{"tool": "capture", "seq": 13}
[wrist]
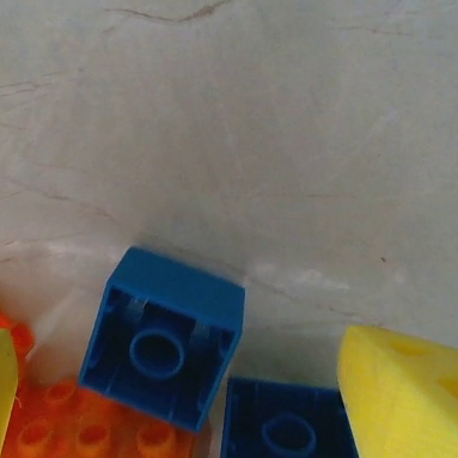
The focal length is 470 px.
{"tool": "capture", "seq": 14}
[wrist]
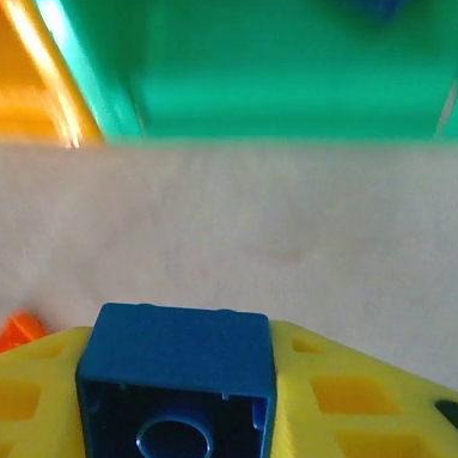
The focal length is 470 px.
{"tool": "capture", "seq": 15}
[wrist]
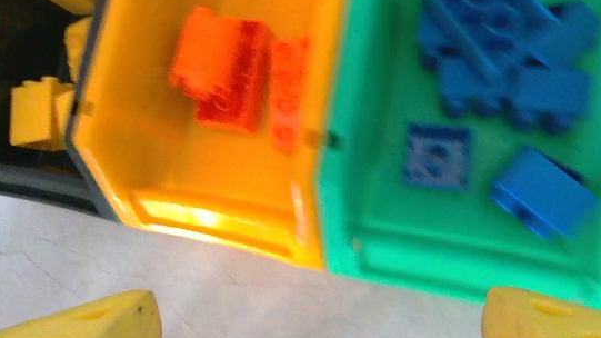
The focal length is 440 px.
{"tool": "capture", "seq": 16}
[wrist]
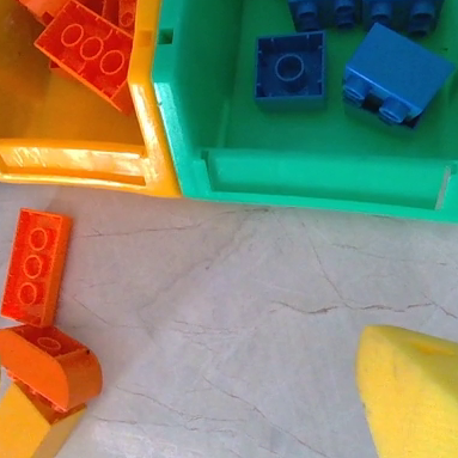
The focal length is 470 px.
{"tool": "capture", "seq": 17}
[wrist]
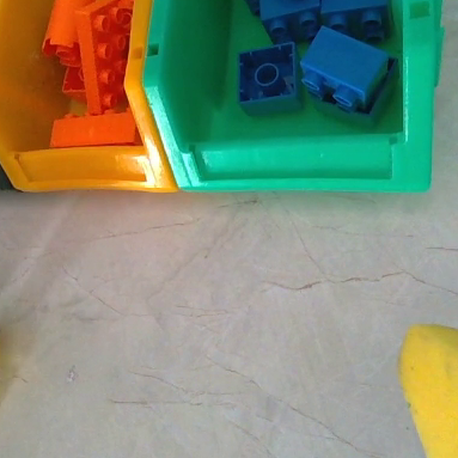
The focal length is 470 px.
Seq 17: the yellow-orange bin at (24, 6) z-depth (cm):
30.6
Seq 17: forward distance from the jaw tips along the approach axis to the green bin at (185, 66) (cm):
17.0
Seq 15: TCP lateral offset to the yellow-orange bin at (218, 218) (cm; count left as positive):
4.9
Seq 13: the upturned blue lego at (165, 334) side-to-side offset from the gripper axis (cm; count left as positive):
0.2
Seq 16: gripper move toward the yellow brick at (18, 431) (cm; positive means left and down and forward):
(7.7, 14.7, 8.5)
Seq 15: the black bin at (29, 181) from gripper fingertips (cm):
24.6
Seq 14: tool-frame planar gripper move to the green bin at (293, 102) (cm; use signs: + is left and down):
(-3.5, -3.1)
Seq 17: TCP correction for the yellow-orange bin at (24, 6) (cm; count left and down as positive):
(9.7, -3.6)
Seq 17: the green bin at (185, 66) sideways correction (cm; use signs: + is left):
-0.7
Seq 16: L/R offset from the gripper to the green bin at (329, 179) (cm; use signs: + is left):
-6.2
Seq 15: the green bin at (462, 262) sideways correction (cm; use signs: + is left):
-6.1
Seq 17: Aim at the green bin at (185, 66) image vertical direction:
up
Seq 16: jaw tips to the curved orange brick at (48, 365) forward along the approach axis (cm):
10.0
